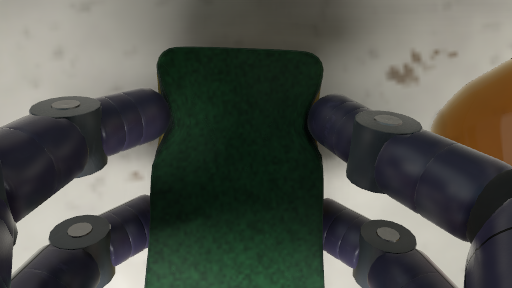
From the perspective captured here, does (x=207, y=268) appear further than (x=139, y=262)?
No

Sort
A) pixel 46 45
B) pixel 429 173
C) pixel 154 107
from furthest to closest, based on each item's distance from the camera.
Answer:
1. pixel 46 45
2. pixel 154 107
3. pixel 429 173

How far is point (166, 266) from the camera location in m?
0.140

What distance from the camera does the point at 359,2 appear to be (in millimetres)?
208

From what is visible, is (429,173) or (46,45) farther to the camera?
(46,45)

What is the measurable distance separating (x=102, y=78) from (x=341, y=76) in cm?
12.3

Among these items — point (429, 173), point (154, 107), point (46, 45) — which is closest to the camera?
point (429, 173)

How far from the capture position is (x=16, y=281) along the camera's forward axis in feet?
0.368

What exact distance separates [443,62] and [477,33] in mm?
24

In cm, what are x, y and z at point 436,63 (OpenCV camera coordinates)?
(9.5, -4.3, 21.1)

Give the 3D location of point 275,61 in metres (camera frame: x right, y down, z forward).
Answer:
(0.007, -0.029, 0.142)

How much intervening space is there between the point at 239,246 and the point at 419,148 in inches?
2.78

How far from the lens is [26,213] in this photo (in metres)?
0.094

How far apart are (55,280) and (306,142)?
0.089 metres

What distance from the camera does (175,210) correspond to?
0.140 m

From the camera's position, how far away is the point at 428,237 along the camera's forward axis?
215 millimetres

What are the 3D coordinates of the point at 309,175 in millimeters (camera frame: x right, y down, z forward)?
(19, 11, 142)

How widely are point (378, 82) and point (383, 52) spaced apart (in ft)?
0.052

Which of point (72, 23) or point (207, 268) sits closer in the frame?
point (207, 268)

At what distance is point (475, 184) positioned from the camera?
0.090m

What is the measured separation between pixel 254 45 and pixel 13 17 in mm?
122

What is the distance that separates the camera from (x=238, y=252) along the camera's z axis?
0.141 meters

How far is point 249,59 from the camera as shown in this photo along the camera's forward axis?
0.467ft
